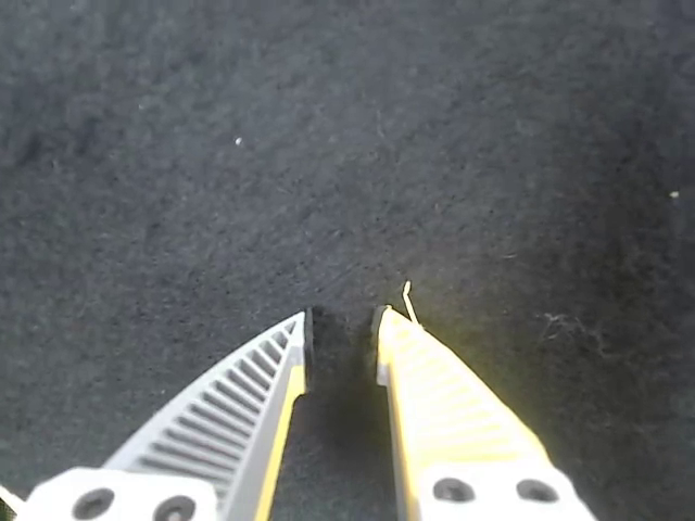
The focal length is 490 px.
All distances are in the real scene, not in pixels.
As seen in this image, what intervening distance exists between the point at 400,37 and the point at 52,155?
0.106 meters

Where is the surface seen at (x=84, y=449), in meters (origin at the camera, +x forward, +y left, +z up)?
(0.153, 0.082, -0.058)

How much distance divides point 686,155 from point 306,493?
14.7 cm

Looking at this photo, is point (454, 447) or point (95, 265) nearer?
point (454, 447)

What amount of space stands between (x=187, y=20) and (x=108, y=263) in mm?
74

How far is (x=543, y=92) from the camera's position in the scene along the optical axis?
12.8cm

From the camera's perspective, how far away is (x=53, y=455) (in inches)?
6.12

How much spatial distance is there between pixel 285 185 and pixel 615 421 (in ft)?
0.387

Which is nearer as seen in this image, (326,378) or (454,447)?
(454,447)

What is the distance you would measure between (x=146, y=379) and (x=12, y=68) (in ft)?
0.325

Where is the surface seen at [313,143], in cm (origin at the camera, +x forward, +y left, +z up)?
(13.7, 0.9, 3.3)

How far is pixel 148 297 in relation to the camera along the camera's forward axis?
150mm

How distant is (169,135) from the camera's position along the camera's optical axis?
0.462 feet

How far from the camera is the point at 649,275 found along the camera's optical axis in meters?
0.135

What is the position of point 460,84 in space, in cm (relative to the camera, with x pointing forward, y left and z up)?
(13.0, -3.0, 4.7)

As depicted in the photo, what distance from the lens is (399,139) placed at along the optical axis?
0.135 m

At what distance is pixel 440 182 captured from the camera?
0.136 m

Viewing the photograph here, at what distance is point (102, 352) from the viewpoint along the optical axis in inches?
6.09

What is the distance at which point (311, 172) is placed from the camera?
5.46 inches

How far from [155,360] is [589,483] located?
13.8cm
